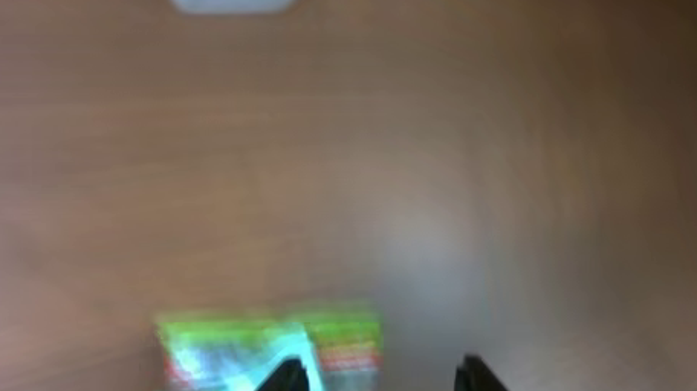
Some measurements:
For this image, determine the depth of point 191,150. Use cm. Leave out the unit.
33.5
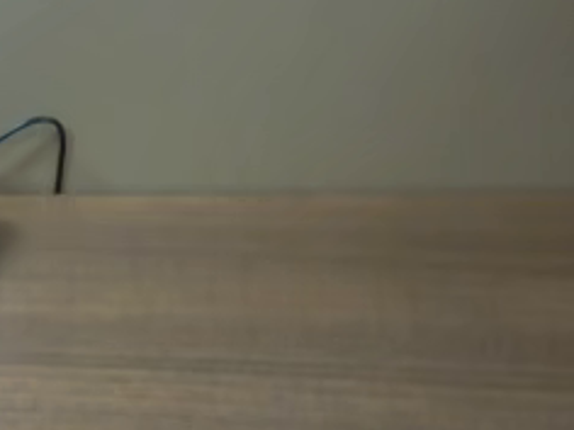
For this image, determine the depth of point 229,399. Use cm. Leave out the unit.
39.6
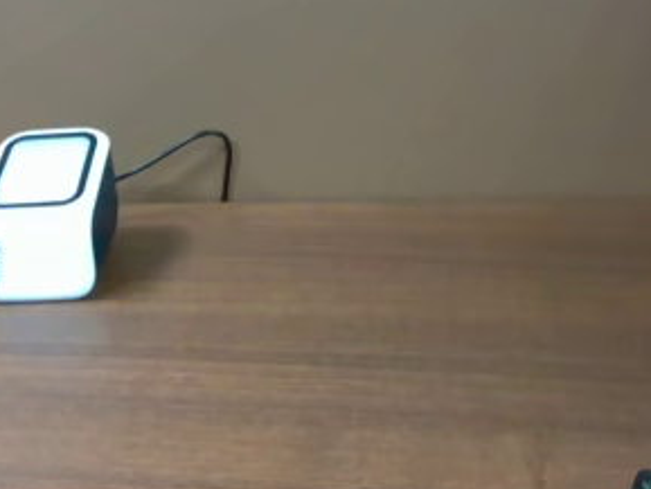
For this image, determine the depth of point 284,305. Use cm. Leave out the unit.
47.8
